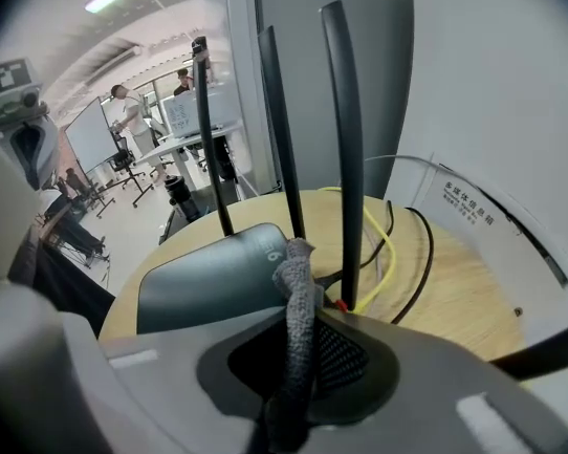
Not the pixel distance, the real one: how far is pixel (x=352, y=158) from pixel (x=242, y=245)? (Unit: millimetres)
135 millimetres.
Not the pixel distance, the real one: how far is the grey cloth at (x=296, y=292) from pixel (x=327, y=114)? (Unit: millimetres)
399 millimetres.
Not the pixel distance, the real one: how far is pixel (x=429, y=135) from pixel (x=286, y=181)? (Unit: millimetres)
310 millimetres.
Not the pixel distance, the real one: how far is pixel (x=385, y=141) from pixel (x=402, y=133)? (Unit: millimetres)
229 millimetres.
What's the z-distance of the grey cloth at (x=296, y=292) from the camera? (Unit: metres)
0.096 metres.
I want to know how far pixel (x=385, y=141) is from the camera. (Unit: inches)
17.8 inches.
